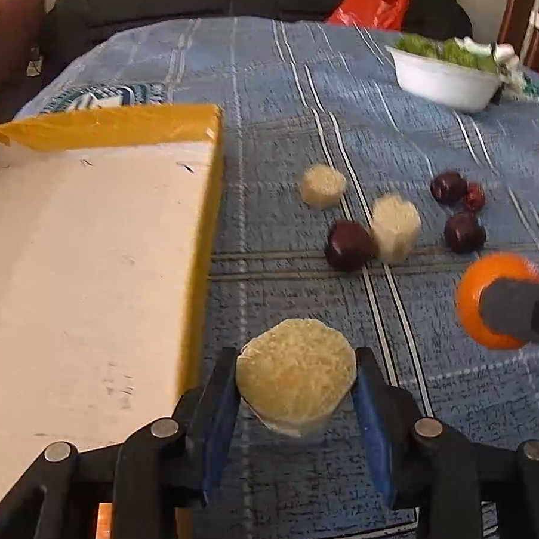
(1) Is `depth(the orange seen at (472, 299)) - depth(the dark plum)` positive or negative?
Solution: negative
(2) If the photo were rotated 90 degrees counterclockwise, would the dark plum appear above or below the orange seen at (472, 299)?
Solution: below
(3) If a gripper meant to grasp the leftmost of the dark plum or the orange seen at (472, 299) in the image slipped onto the other one, which did it end up grasping?
Solution: the orange
(4) Rebuilding this photo as paper cutout layers, should the dark plum be placed in front of the orange seen at (472, 299)?
Solution: no
